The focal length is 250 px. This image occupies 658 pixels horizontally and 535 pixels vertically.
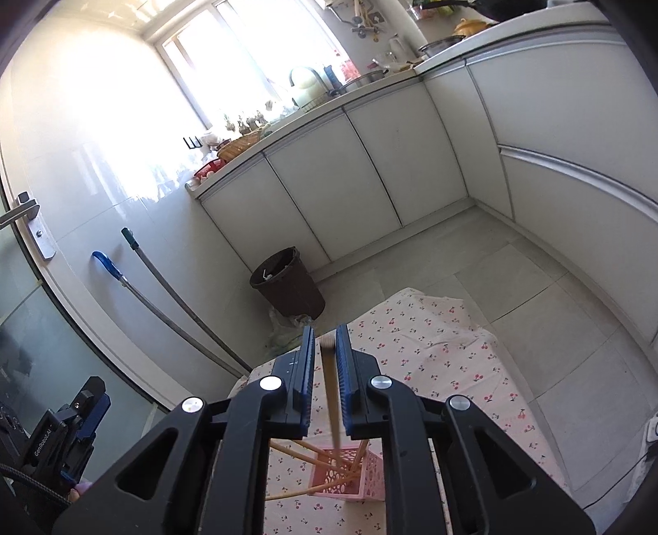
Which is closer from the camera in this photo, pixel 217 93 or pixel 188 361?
pixel 188 361

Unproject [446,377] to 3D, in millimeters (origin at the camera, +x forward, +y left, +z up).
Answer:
(365, -206, -178)

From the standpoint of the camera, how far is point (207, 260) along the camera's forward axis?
39.51 inches

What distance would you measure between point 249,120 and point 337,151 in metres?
0.83

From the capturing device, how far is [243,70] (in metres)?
1.27

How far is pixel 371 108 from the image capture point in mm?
904

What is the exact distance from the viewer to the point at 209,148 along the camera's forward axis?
4.629 ft

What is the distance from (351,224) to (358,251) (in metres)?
0.15

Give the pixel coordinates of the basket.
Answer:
(358, 473)

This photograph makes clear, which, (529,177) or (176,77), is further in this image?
(176,77)

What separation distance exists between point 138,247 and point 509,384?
868 mm

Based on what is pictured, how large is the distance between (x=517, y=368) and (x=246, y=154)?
1.25m

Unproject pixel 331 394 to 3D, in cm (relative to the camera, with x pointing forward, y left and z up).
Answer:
(12.6, -0.4, -6.6)

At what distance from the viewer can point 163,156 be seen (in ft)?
3.07

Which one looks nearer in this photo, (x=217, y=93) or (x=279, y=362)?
(x=279, y=362)

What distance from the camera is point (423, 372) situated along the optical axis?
0.39 meters

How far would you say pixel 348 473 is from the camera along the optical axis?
0.839 feet

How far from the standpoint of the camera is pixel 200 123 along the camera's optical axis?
4.666 ft
